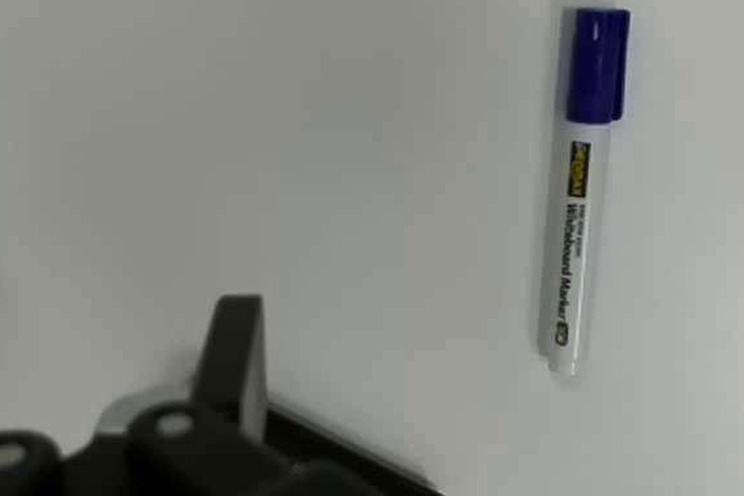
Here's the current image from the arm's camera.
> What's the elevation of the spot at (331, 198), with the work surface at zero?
0.000 m
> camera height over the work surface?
0.329 m
